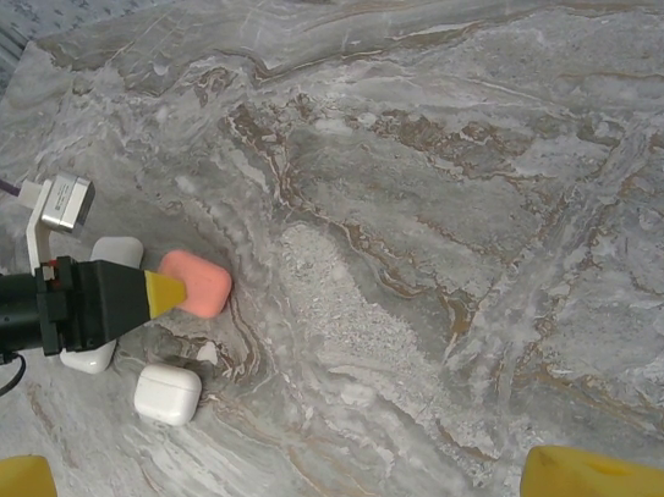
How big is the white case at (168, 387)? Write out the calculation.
Real size ≈ 4.3 cm
Opposite edges: (160, 421), (174, 367)
Apparent size = √((174 − 160)² + (421 − 367)²) = 56 px
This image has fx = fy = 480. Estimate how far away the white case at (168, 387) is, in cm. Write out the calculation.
Depth = focal length × real size ÷ apparent size = 480 × 4.3 ÷ 56 = 36.9 cm
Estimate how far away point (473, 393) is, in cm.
29.3
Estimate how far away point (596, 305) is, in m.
0.277
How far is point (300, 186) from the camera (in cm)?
40.6
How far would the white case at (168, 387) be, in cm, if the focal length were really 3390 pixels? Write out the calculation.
Depth = focal length × real size ÷ apparent size = 3390 × 4.3 ÷ 56 = 260.3 cm
